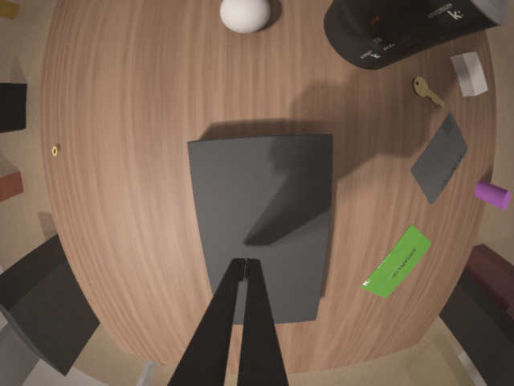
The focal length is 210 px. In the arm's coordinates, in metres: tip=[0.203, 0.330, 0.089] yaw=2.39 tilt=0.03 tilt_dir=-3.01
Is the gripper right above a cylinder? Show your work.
Cylinder: at (487, 194)
Going straight down, the gripper lands at: (247, 250)
Offset right in the image ≈ 0.277 m
Offset up in the image ≈ 0.047 m
Image right, in the arm's axes = (cos(yaw), sin(yaw)) = (cos(2.39), sin(2.39)) = (-0.731, 0.683)
Image up, in the arm's axes = (-sin(yaw), cos(yaw)) = (-0.683, -0.731)
Move = offset right × image right + offset up × image up = 0.277 × (-0.731, 0.683) + 0.047 × (-0.683, -0.731) = (-0.235, 0.155) m
New position = tip + move = (0.203, 0.330) + (-0.235, 0.155) = (-0.032, 0.485) m
Distance to move = √((-0.235)² + 0.155²) = 0.282 m
Lined up (within 0.02 m)? 0.282 ≥ 0.02, so no
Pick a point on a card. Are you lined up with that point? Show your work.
Card: at (397, 263)
Going straight down, the gripper lands at: (247, 250)
Offset right in the image ≈ 0.160 m
Offset up in the image ≈ -0.041 m
Image right, in the arm's axes = (cos(yaw), sin(yaw)) = (cos(2.39), sin(2.39)) = (-0.731, 0.683)
Image up, in the arm's axes = (-sin(yaw), cos(yaw)) = (-0.683, -0.731)
Move = offset right × image right + offset up × image up = 0.160 × (-0.731, 0.683) + (-0.041) × (-0.683, -0.731) = (-0.089, 0.139) m
New position = tip + move = (0.203, 0.330) + (-0.089, 0.139) = (0.114, 0.469) m
Distance to move = √((-0.089)² + 0.139²) = 0.165 m
Lined up (within 0.02 m)? 0.165 ≥ 0.02, so no
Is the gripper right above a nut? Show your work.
Nut: at (55, 150)
Going straight down, the gripper lands at: (247, 250)
Offset right in the image ≈ -0.217 m
Offset up in the image ≈ 0.081 m
Image right, in the arm's axes = (cos(yaw), sin(yaw)) = (cos(2.39), sin(2.39)) = (-0.731, 0.683)
Image up, in the arm's axes = (-sin(yaw), cos(yaw)) = (-0.683, -0.731)
Move = offset right × image right + offset up × image up = -0.217 × (-0.731, 0.683) + 0.081 × (-0.683, -0.731) = (0.103, -0.207) m
New position = tip + move = (0.203, 0.330) + (0.103, -0.207) = (0.306, 0.123) m
Distance to move = √(0.103² + (-0.207)²) = 0.231 m
Lined up (within 0.02 m)? 0.231 ≥ 0.02, so no
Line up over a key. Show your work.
Key: at (424, 91)
Going straight down, the gripper lands at: (247, 250)
Offset right in the image ≈ 0.155 m
Offset up in the image ≈ 0.136 m
Image right, in the arm's axes = (cos(yaw), sin(yaw)) = (cos(2.39), sin(2.39)) = (-0.731, 0.683)
Image up, in the arm's axes = (-sin(yaw), cos(yaw)) = (-0.683, -0.731)
Move = offset right × image right + offset up × image up = 0.155 × (-0.731, 0.683) + 0.136 × (-0.683, -0.731) = (-0.206, 0.006) m
New position = tip + move = (0.203, 0.330) + (-0.206, 0.006) = (-0.003, 0.336) m
Distance to move = √((-0.206)² + 0.006²) = 0.206 m
Lined up to begin with (within 0.02 m)? 0.206 ≥ 0.02, so no
